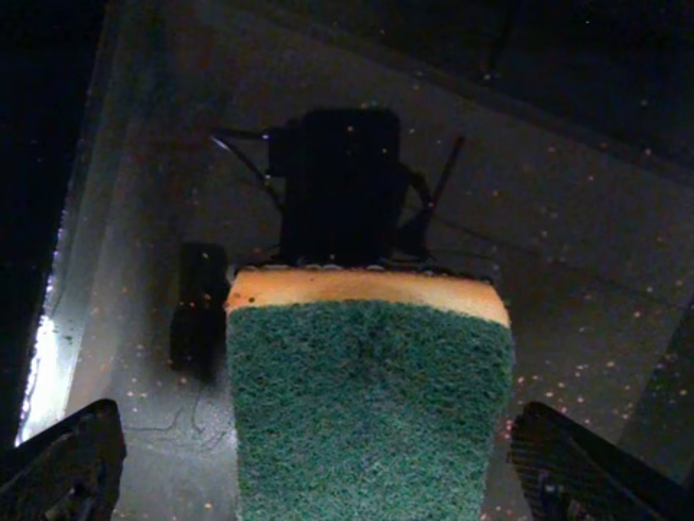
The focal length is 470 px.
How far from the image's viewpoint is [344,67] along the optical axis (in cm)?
10.3

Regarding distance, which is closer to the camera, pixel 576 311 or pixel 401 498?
pixel 401 498

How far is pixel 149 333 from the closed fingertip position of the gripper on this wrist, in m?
0.049

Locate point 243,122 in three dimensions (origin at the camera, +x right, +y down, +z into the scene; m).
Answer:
(-0.023, -0.031, 0.105)

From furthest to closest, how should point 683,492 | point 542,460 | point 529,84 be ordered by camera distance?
1. point 529,84
2. point 542,460
3. point 683,492

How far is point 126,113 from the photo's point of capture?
102mm

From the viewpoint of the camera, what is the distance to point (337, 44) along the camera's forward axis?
0.102 meters

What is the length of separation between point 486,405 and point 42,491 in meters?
0.076

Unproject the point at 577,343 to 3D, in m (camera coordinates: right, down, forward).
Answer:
(0.058, 0.021, 0.121)

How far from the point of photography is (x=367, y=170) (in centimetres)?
10.9

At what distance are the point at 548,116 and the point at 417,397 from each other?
6.9cm

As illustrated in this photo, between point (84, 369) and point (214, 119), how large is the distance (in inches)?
2.77

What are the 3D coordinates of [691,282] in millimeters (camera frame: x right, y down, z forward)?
(84, 5, 119)

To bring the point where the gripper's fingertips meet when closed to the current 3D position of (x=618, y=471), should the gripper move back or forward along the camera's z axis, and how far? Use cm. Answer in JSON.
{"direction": "back", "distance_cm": 2.8}

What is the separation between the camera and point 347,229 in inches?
4.38

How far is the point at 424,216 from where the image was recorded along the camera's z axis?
0.112 meters

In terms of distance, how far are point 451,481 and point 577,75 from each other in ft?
0.299

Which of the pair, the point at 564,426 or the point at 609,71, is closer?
the point at 564,426

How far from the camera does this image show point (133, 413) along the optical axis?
11.7 cm

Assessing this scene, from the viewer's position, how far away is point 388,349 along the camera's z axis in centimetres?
8.8

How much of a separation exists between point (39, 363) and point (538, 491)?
0.116 m

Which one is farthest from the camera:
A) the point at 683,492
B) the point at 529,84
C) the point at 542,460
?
the point at 529,84

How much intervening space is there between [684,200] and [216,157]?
0.361ft

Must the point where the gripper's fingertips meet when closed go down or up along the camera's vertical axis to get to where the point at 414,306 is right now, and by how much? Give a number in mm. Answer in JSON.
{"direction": "up", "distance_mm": 26}

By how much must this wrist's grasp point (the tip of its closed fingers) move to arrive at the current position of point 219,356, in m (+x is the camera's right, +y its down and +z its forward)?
(-0.025, -0.010, 0.021)

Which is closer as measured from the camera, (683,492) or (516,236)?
(683,492)

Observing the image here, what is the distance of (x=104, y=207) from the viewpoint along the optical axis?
10.6 cm
